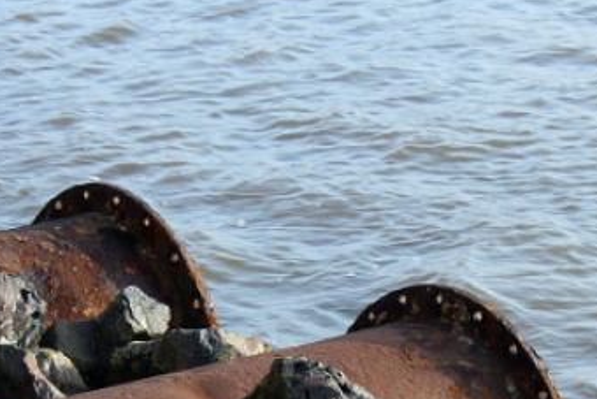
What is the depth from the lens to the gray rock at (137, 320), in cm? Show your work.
Opposite edges: (94, 319), (171, 319)
Real size parallel to the image plane ≈ 27.5 cm
Size in the image = 171 − 94 = 77 px
Focal length ≈ 1590 px
Depth = focal length × real size ÷ size in the image = 1590 × 27.5 ÷ 77 = 567.9 cm
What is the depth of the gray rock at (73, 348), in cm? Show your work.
Opposite edges: (88, 319), (88, 384)
Real size parallel to the image plane ≈ 23.3 cm
Size in the image = 384 − 319 = 65 px
Depth = focal length × real size ÷ size in the image = 1590 × 23.3 ÷ 65 = 570.0 cm
